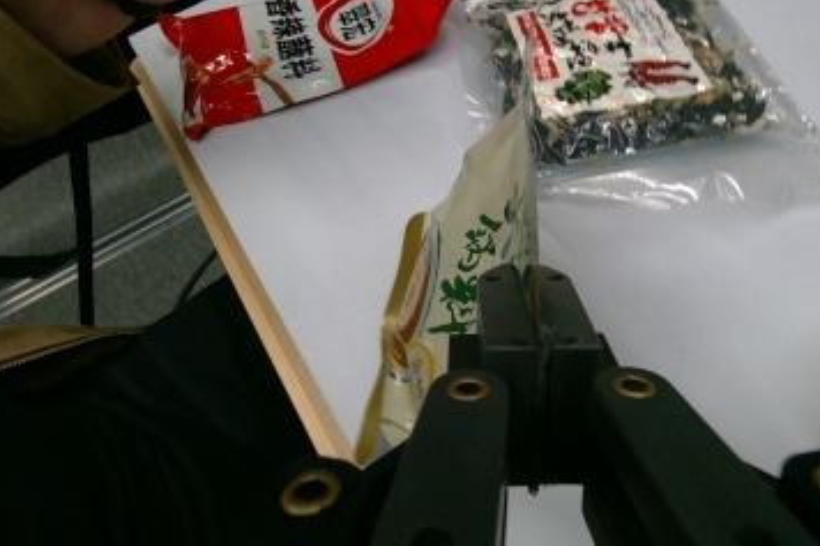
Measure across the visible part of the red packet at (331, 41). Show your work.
Real size ≈ 19.3 cm
Endpoints: (184, 76), (444, 15)
Size in the image = sqrt((444 - 184)^2 + (76 - 15)^2) = 267 px
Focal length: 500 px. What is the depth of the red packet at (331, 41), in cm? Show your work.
Depth = focal length * real size / size in the image = 500 * 19.3 / 267 = 36.1 cm
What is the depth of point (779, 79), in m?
0.298
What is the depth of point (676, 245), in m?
0.247
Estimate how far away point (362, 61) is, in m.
0.361
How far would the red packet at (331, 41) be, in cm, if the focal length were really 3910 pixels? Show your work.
Depth = focal length * real size / size in the image = 3910 * 19.3 / 267 = 282.6 cm
